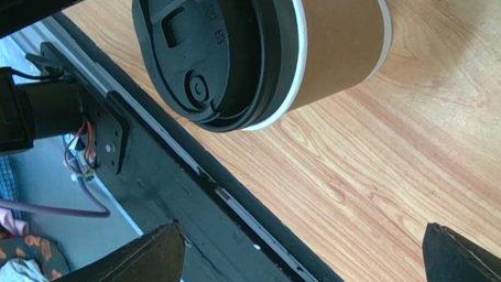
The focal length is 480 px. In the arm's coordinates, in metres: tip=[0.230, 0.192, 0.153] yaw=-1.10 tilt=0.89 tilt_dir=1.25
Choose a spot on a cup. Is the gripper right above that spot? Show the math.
Cup: at (262, 26)
Spot straight below the gripper: (482, 151)
Gap right in the image ~ -0.056 m
Gap up in the image ~ 0.064 m
Image right, in the arm's axes = (cos(yaw), sin(yaw)) = (cos(-1.10), sin(-1.10)) = (0.454, -0.891)
Image up, in the arm's axes = (-sin(yaw), cos(yaw)) = (0.891, 0.454)
Move = gap right * image right + gap up * image up = -0.056 * (0.454, -0.891) + 0.064 * (0.891, 0.454) = (0.032, 0.079) m
Goal = tip + move = (0.230, 0.192) + (0.032, 0.079) = (0.262, 0.271) m
Distance to move = sqrt(0.032**2 + 0.079**2) = 0.085 m
Lined up (within 0.02 m)? 0.085 >= 0.02, so no
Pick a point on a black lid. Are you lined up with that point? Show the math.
Black lid: at (206, 26)
Spot straight below the gripper: (482, 151)
Gap right in the image ~ -0.078 m
Gap up in the image ~ 0.065 m
Image right, in the arm's axes = (cos(yaw), sin(yaw)) = (cos(-1.10), sin(-1.10)) = (0.454, -0.891)
Image up, in the arm's axes = (-sin(yaw), cos(yaw)) = (0.891, 0.454)
Move = gap right * image right + gap up * image up = -0.078 * (0.454, -0.891) + 0.065 * (0.891, 0.454) = (0.023, 0.099) m
Goal = tip + move = (0.230, 0.192) + (0.023, 0.099) = (0.253, 0.291) m
Distance to move = sqrt(0.023**2 + 0.099**2) = 0.102 m
Lined up (within 0.02 m)? 0.102 >= 0.02, so no
